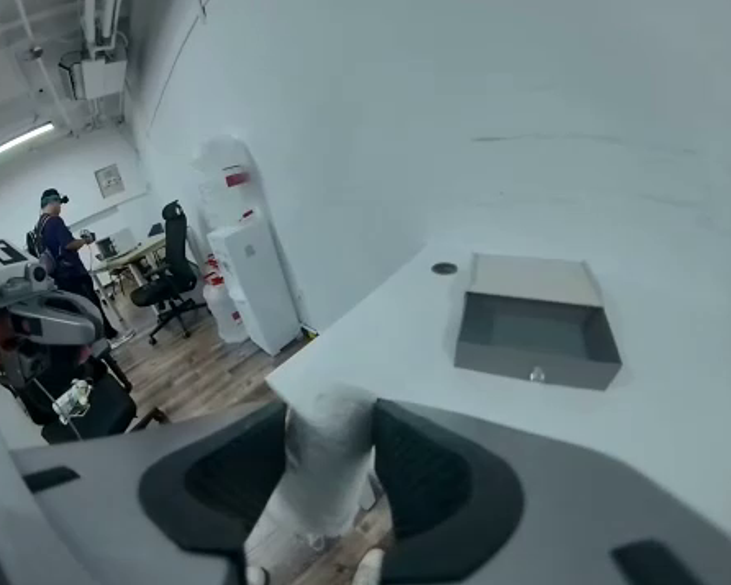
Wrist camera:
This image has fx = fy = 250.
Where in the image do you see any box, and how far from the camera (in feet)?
x=538, y=321, 1.2ft
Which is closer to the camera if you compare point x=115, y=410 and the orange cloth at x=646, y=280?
I'd need a view that shows the orange cloth, and this one doesn't.
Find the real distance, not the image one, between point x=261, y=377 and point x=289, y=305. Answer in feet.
About 1.4ft
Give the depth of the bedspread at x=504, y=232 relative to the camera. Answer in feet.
I don't see any bedspread in this image.
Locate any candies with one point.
This photo doesn't show any candies.
